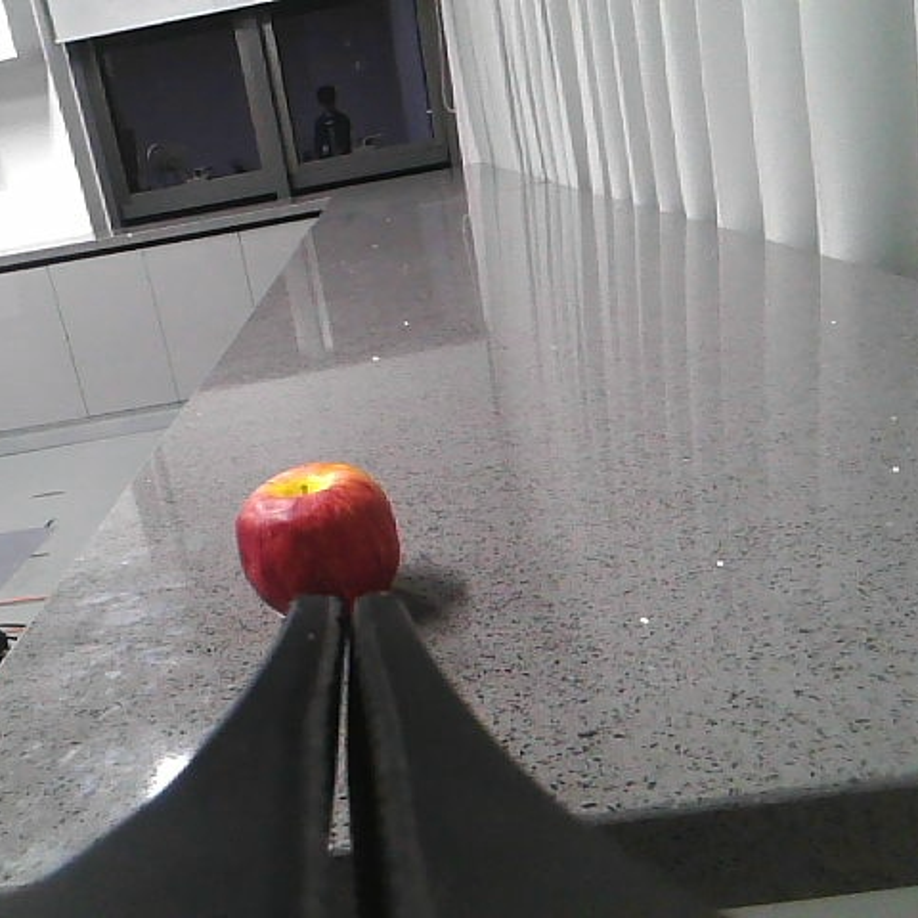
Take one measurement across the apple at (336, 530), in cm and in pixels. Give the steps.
Real size ≈ 6.8 cm
Endpoints: (240, 547), (394, 521)
Size in the image = sqrt((394 - 240)^2 + (547 - 521)^2) = 156 px
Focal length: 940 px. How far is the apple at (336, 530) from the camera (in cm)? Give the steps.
Distance = focal length * real size / size in the image = 940 * 6.8 / 156 = 41.0 cm
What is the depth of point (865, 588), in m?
0.375
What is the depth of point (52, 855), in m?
0.307
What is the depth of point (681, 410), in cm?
61.3
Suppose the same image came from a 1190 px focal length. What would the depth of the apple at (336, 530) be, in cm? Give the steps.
Distance = focal length * real size / size in the image = 1190 * 6.8 / 156 = 51.9 cm
